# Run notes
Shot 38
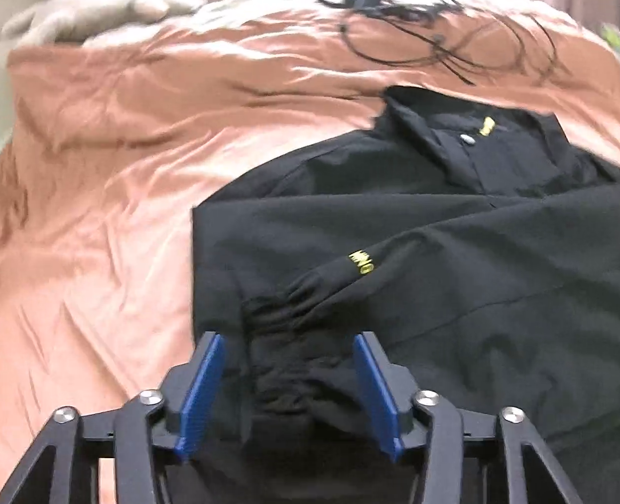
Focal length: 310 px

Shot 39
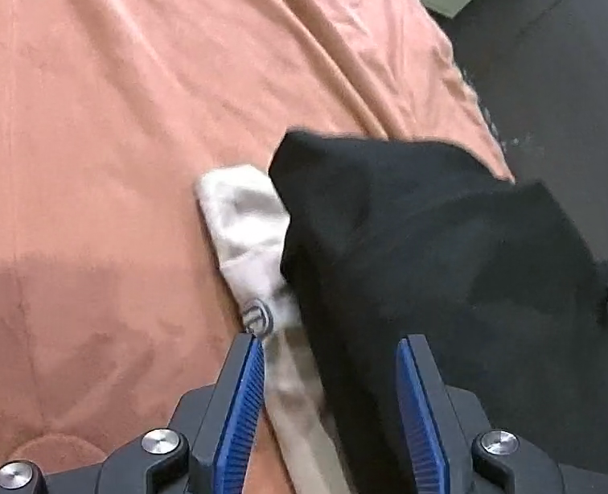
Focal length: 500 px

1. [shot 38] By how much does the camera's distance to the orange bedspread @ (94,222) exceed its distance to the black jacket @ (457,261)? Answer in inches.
Roughly 4.5 in.
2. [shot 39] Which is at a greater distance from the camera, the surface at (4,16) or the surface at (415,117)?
The surface at (415,117) is deeper.
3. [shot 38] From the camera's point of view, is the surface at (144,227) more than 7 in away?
yep
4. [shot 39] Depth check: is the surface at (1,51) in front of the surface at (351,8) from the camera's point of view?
yep
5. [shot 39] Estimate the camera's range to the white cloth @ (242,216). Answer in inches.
Close to 10.5 in.
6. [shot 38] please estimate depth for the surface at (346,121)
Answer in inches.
The camera is 13.3 in from the surface at (346,121).
